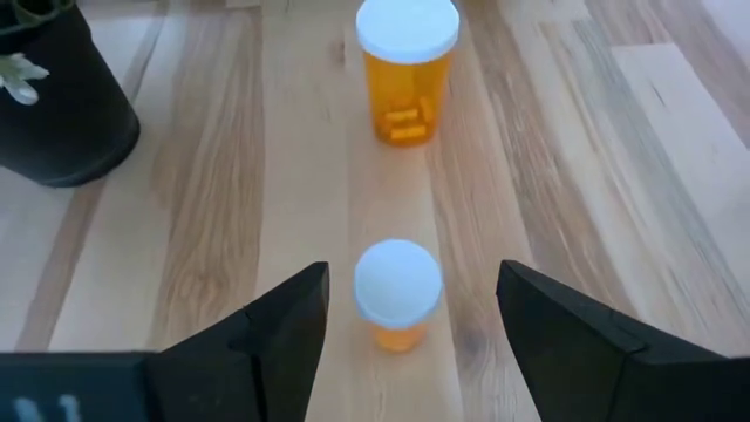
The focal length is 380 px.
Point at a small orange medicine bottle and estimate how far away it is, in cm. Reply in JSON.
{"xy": [399, 297], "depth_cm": 11.1}
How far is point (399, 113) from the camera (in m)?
0.195
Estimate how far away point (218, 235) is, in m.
0.192
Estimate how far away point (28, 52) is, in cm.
14.7
